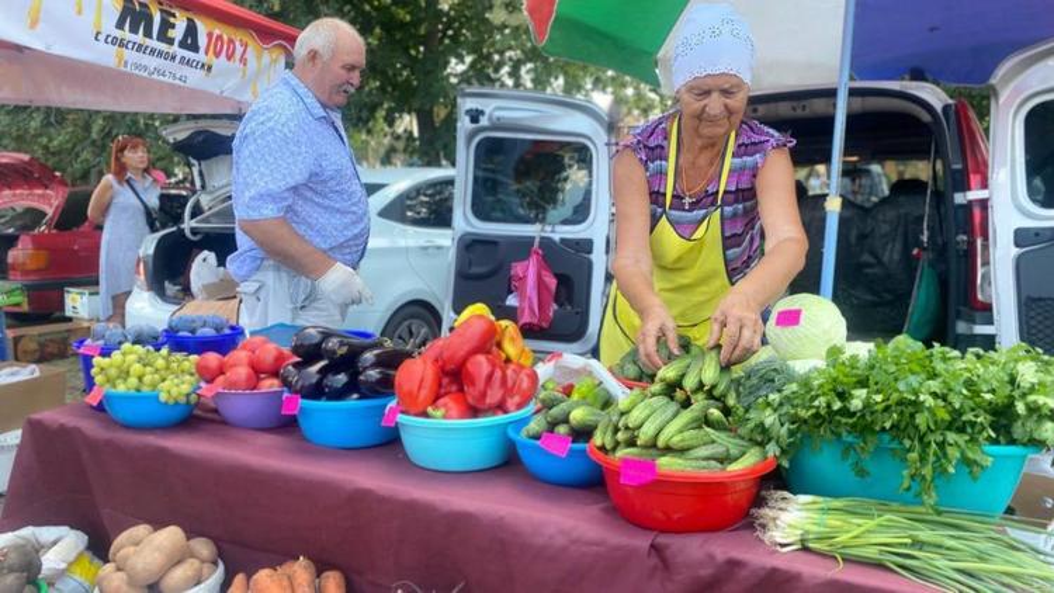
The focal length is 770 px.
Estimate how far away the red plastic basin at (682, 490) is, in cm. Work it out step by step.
Edges: (588, 453), (776, 467)
Physical size ≈ 37.9 cm
Apparent size = √((776 - 588)² + (467 - 453)²) = 189 px
Distance = focal length · physical size / apparent size = 770 · 37.9 / 189 = 154.4 cm
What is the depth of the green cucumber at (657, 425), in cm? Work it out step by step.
Edges: (674, 401), (639, 446)
Physical size ≈ 11.7 cm
Apparent size = √((674 - 639)² + (446 - 401)²) = 57 px
Distance = focal length · physical size / apparent size = 770 · 11.7 / 57 = 158.1 cm
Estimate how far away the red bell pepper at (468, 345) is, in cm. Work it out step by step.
Edges: (441, 362), (496, 322)
Physical size ≈ 17.7 cm
Apparent size = √((496 - 441)² + (362 - 322)²) = 68 px
Distance = focal length · physical size / apparent size = 770 · 17.7 / 68 = 200.4 cm
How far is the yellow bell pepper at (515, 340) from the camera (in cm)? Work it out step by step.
Edges: (498, 319), (527, 366)
Physical size ≈ 15.6 cm
Apparent size = √((527 - 498)² + (366 - 319)²) = 55 px
Distance = focal length · physical size / apparent size = 770 · 15.6 / 55 = 218.4 cm
